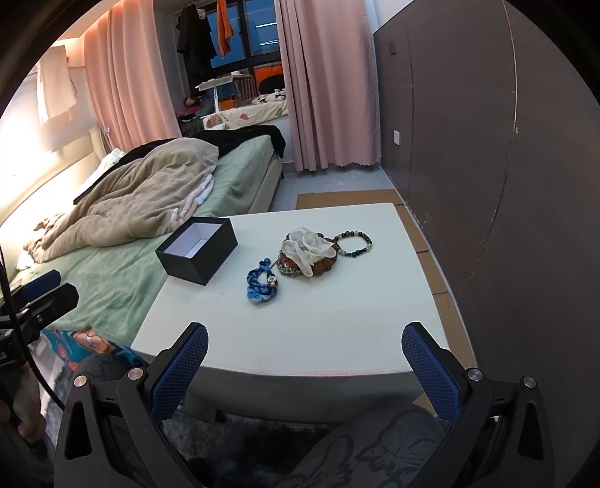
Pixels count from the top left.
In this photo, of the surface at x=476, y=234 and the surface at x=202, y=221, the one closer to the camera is the surface at x=202, y=221.
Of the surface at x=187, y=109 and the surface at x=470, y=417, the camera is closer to the surface at x=470, y=417.
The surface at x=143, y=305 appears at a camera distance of 0.345 metres.
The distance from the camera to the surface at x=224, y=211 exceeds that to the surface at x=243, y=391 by 0.384 metres.
